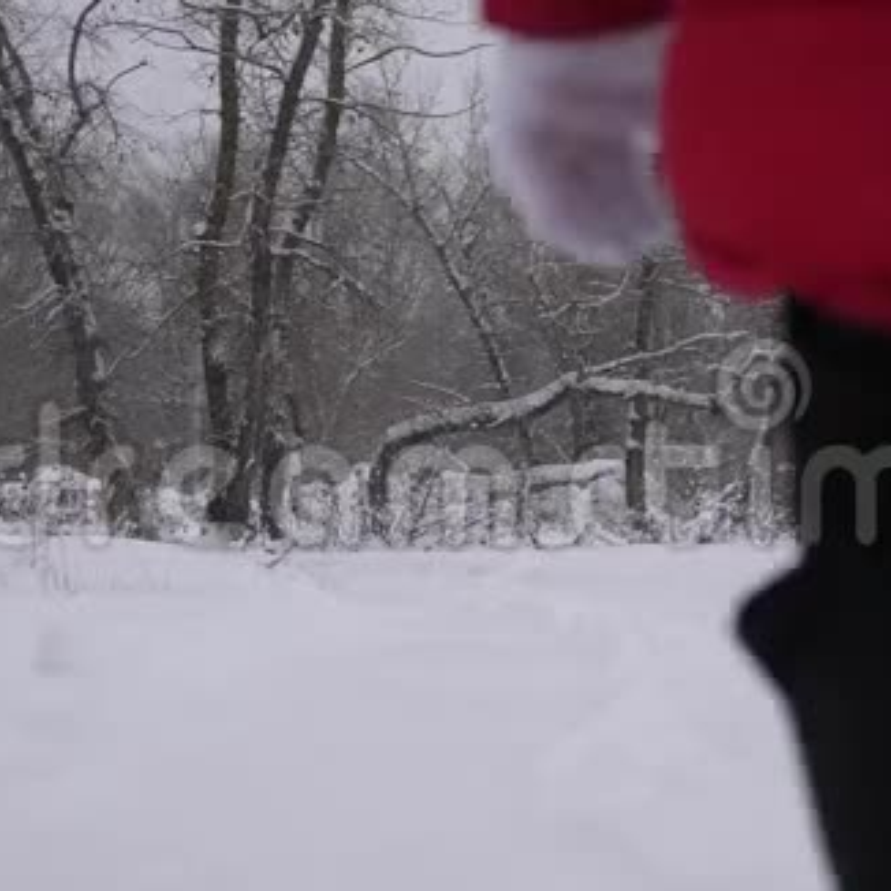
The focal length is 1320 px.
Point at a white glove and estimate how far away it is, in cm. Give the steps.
Location: (583, 140)
Endpoints: (567, 42), (599, 261)
Size in pixels = √((599 - 567)² + (261 - 42)²) = 221 px
Real size ≈ 17.0 cm
Distance = focal length · real size / size in pixels = 1320 · 17.0 / 221 = 101.5 cm
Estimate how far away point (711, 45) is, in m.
0.94
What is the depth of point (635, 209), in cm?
102.2
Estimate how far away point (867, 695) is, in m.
0.94
